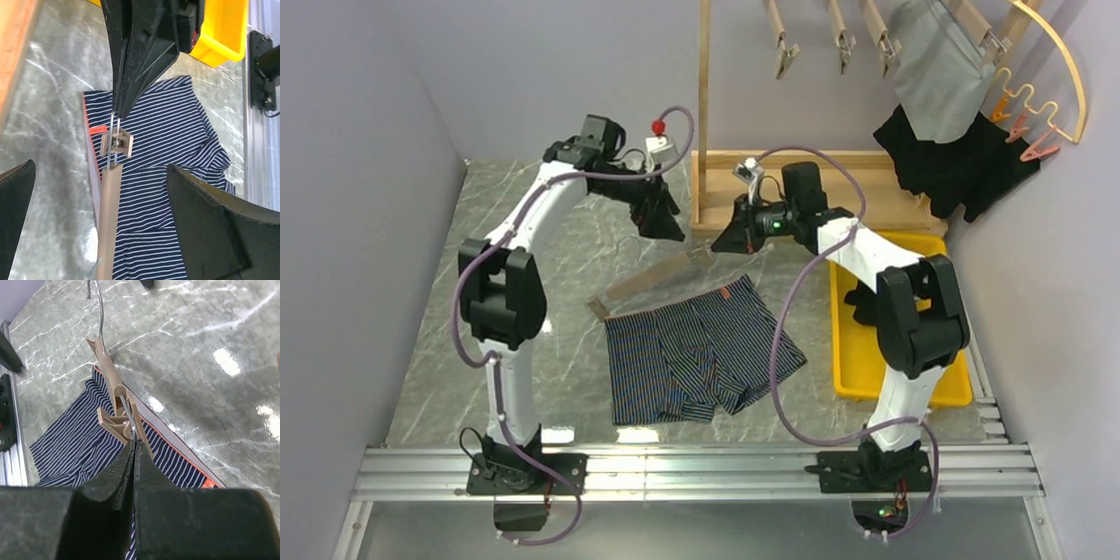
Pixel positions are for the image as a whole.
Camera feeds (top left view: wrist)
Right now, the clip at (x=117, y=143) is 2.6 in from the gripper tips.
